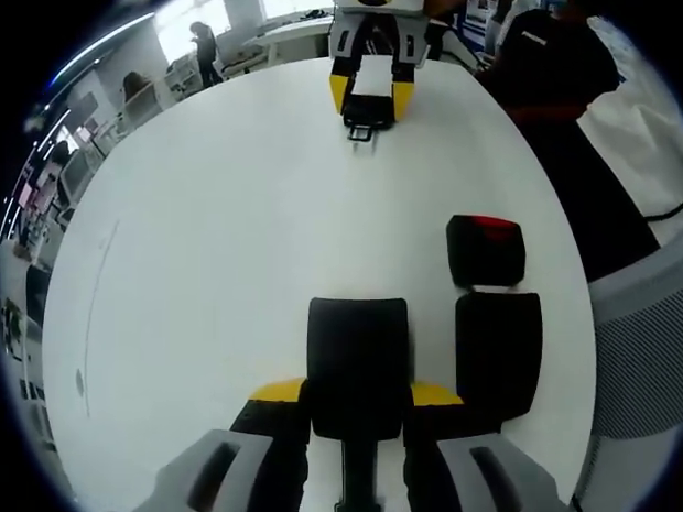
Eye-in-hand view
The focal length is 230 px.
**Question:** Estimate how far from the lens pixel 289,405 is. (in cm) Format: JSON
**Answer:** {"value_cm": 7.7}

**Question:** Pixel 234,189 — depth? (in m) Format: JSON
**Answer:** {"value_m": 0.194}

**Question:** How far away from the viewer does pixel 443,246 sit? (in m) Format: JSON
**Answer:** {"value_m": 0.153}

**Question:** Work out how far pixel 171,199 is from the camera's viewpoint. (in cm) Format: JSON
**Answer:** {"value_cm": 20.4}

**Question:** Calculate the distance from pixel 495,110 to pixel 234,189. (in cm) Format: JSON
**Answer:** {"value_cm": 36.2}

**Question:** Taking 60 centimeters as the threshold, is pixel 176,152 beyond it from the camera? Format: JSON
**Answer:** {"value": false}

